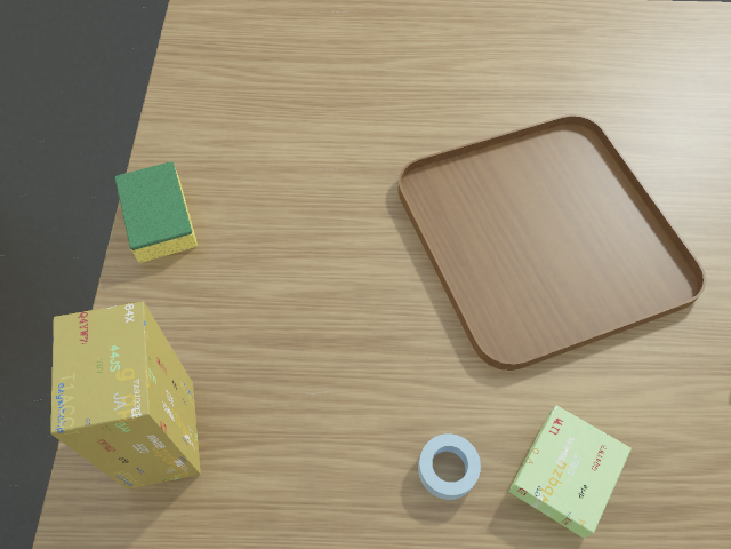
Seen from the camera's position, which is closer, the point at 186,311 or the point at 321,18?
the point at 186,311

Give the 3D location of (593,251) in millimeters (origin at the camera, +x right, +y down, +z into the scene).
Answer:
(245, -25, 723)

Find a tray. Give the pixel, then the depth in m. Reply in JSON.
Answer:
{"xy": [546, 240], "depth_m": 0.729}

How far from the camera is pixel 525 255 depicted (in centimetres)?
71.9

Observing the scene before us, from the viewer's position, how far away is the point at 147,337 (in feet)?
1.612

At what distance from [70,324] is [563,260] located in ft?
1.592

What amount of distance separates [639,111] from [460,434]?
47.2 centimetres

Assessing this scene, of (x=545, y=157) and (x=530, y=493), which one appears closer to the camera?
(x=530, y=493)

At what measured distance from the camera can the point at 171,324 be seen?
67.9 cm

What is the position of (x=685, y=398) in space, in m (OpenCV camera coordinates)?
(0.307, 0.119, 0.645)

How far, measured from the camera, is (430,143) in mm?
798

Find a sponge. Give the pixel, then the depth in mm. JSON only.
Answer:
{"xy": [154, 212], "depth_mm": 707}

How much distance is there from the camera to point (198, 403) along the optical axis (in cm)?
63.8

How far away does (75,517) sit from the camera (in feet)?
1.924

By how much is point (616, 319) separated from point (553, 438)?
0.158m

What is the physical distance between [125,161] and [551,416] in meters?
1.509

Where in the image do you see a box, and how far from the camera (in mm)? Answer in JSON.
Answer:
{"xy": [570, 471], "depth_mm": 581}

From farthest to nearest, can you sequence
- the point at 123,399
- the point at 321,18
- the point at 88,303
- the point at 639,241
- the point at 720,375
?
1. the point at 88,303
2. the point at 321,18
3. the point at 639,241
4. the point at 720,375
5. the point at 123,399

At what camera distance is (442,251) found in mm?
721

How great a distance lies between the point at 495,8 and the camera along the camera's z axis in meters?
0.917
